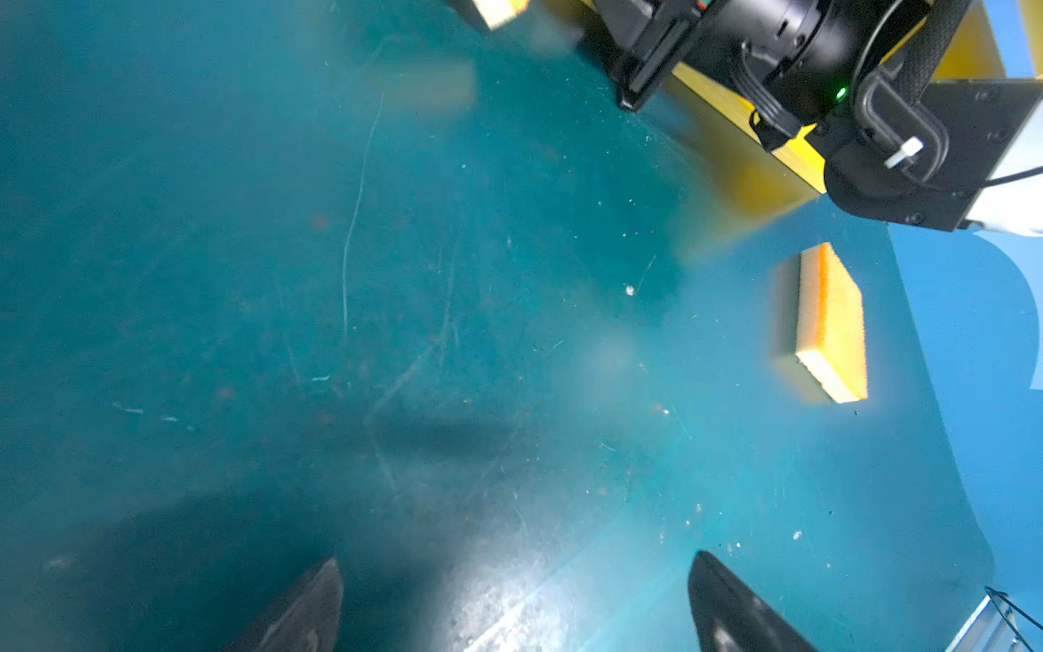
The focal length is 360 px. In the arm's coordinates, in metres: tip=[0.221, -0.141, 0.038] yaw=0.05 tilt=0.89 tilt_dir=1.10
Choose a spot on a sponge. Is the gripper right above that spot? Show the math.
Sponge: pixel (831, 327)
Going straight down, the gripper lands at: (462, 544)
Gap right in the image ≈ 0.295 m
Gap up in the image ≈ 0.116 m
Image right, in the arm's axes = (cos(yaw), sin(yaw)) = (cos(0.05), sin(0.05)) = (0.999, 0.050)
Image up, in the arm's axes = (-sin(yaw), cos(yaw)) = (-0.050, 0.999)
Move = gap right × image right + gap up × image up = 0.295 × (0.999, 0.050) + 0.116 × (-0.050, 0.999) = (0.289, 0.131) m
Goal = tip + move = (0.221, -0.141) + (0.289, 0.131) = (0.510, -0.010) m
Distance to move = √(0.289² + 0.131²) = 0.317 m
Lined up (within 0.02 m)? 0.317 ≥ 0.02, so no
